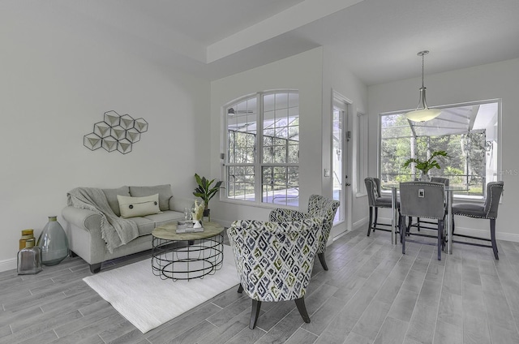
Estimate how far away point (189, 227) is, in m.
2.762
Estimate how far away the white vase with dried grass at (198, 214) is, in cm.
287.5
